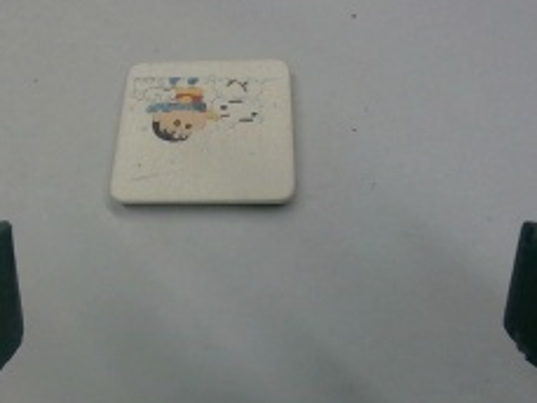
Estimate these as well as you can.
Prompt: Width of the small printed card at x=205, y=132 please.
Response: 5.7 cm, roughly.

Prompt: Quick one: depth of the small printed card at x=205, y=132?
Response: That's 17.0 cm.

